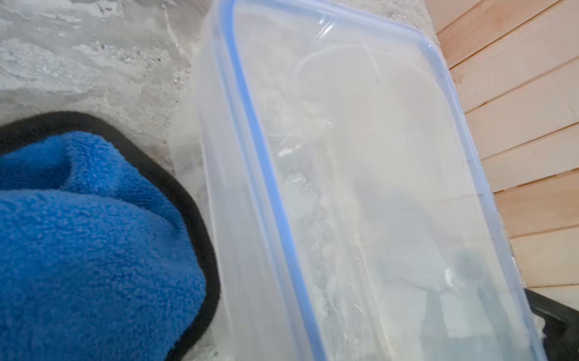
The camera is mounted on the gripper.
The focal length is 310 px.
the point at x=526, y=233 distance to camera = 0.45 meters
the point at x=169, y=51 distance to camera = 0.18 meters
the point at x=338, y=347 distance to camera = 0.19 meters
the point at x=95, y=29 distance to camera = 0.16 meters
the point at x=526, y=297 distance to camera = 0.20 meters
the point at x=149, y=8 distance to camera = 0.18 meters
